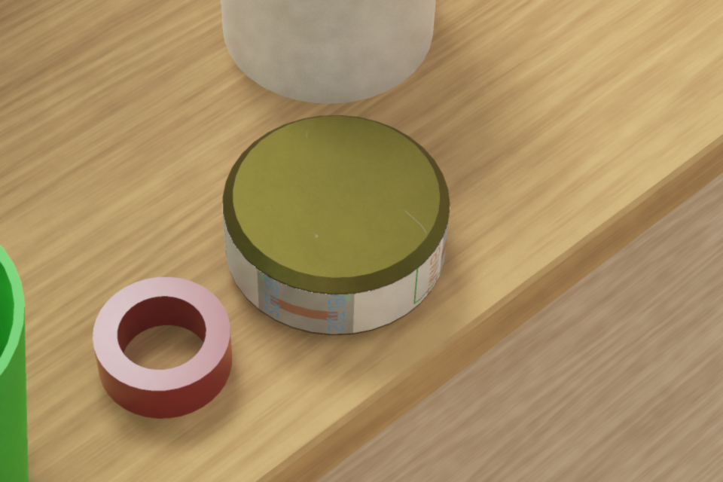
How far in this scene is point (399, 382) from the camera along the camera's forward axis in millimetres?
609

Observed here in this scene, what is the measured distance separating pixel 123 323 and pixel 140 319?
1.0 cm

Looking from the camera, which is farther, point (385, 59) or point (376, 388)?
point (385, 59)

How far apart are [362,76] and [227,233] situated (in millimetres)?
107

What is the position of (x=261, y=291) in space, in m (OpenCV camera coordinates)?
(-0.037, 0.019, 0.608)

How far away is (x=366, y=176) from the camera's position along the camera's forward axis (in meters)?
0.62

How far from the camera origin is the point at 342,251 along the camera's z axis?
59.8 cm

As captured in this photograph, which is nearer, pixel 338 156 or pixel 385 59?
pixel 338 156

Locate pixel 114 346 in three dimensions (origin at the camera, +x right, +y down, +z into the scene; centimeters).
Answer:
(-8.8, 3.8, 59.0)

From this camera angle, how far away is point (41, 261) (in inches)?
25.02

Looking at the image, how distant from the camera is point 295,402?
23.63 inches

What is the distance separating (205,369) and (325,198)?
0.08 m

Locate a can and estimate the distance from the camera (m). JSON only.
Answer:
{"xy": [335, 224], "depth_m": 0.606}

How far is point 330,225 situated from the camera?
605 mm

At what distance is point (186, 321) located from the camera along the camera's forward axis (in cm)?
61.4

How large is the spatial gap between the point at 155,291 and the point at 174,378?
0.04m

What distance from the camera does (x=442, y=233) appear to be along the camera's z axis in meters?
0.61

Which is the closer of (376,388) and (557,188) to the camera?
(376,388)
